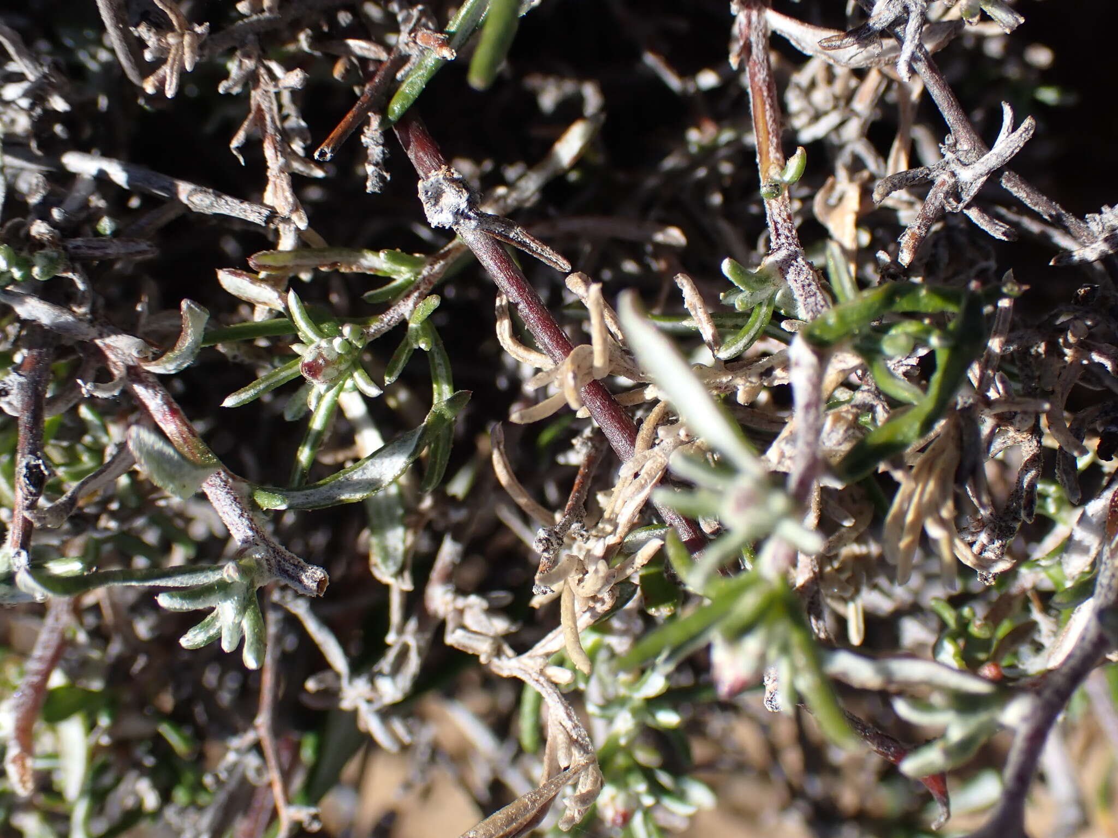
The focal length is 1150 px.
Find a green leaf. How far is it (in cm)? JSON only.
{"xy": [362, 471], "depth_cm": 10.1}
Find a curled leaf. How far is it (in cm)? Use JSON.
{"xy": [183, 342], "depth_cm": 9.9}
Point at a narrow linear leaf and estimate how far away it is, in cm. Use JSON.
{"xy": [167, 462], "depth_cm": 9.3}
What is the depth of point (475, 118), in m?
0.132
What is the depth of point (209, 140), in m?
0.129
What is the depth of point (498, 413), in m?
0.134
